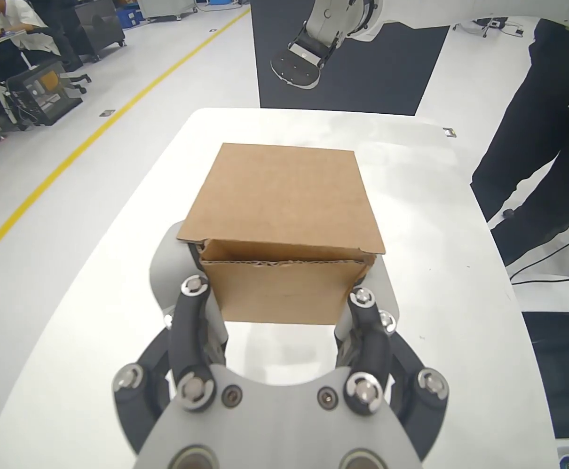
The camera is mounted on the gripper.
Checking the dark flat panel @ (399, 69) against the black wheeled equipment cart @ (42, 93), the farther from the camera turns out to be the black wheeled equipment cart.
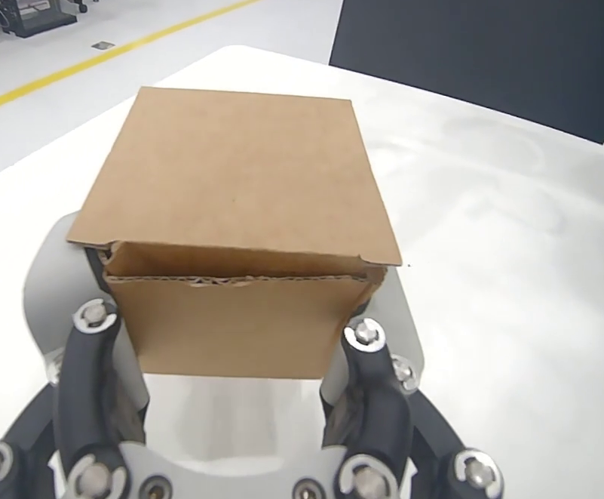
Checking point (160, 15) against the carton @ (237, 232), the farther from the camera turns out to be point (160, 15).
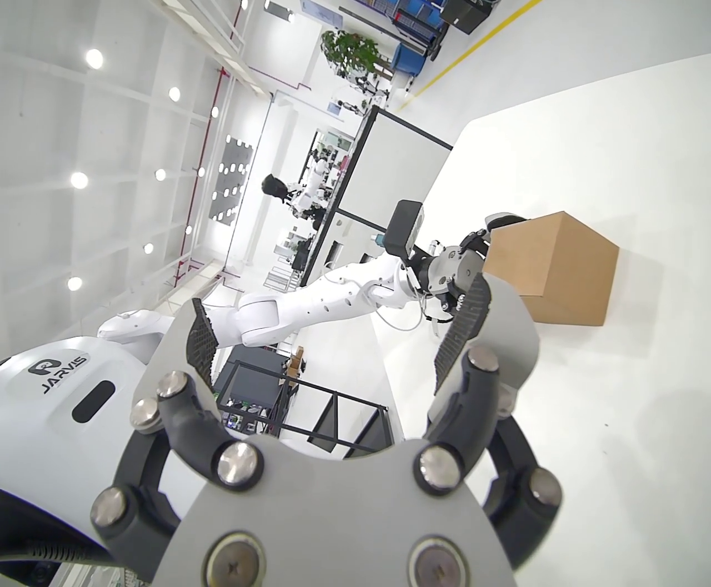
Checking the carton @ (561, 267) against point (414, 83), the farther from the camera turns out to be point (414, 83).
